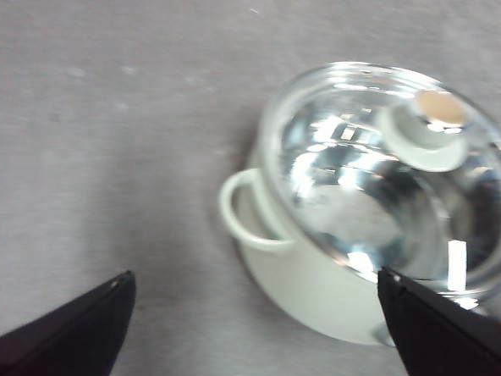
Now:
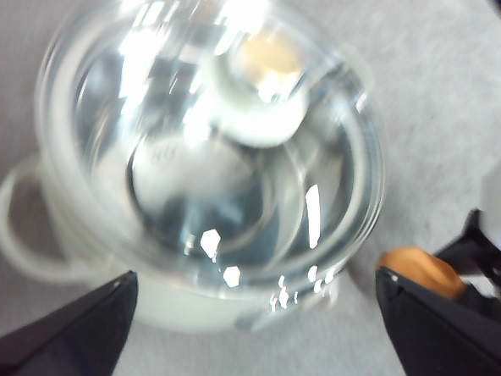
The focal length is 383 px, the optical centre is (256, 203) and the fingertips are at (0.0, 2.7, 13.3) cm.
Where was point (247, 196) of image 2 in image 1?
[389, 240]
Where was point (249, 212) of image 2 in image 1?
[390, 253]
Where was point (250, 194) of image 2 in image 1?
[393, 238]
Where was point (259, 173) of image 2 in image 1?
[403, 222]
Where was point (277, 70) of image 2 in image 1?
[446, 115]
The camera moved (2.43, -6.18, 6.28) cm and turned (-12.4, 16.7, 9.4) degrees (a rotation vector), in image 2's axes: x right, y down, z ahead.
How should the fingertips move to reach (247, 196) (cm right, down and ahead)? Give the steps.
Match in image 1: (389, 240)
Lens distortion: small
With the camera's turn undone = (389, 240) rotated by (12.4, -16.7, -9.4) degrees = (270, 145)
Parallax in y = 145 - 196 = -51 px
Pixels from centre = 145 - 203 = -58 px
Depth = (focal length · move down - pixels from centre · move ahead) / parallax = (383 · (-6.18) - (-58) · 6.28) / (-51) = (-2366.94 - (-364.24)) / (-51) = -2002.7 / (-51) = 39.3 cm
Right of the camera = (x - centre x) · depth / focal length = (247 - 256) · 39.3 / 383 = -0.9 cm
Down from the camera = (y - centre y) · depth / focal length = (196 - 203) · 39.3 / 383 = -0.7 cm
From the fingertips = (right, down, depth) - fingertips = (-0.9, -0.7, 39.3) - (0.0, 2.7, 13.3) = (-0.9, -3.4, 26.0) cm
If I closed now, would that point be between the fingertips? no
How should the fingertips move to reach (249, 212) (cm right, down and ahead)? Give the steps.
Match in image 1: (390, 253)
Lens distortion: small
With the camera's turn undone = (390, 253) rotated by (12.4, -16.7, -9.4) degrees = (273, 157)
Parallax in y = 157 - 212 = -55 px
Pixels from centre = 157 - 203 = -46 px
Depth = (focal length · move down - pixels from centre · move ahead) / parallax = (383 · (-6.18) - (-46) · 6.28) / (-55) = (-2366.94 - (-288.88)) / (-55) = -2078.06 / (-55) = 37.8 cm
Right of the camera = (x - centre x) · depth / focal length = (249 - 256) · 37.8 / 383 = -0.7 cm
Down from the camera = (y - centre y) · depth / focal length = (212 - 203) · 37.8 / 383 = 0.9 cm
From the fingertips = (right, down, depth) - fingertips = (-0.7, 0.9, 37.8) - (0.0, 2.7, 13.3) = (-0.7, -1.8, 24.5) cm
If I closed now, would that point be between the fingertips? no
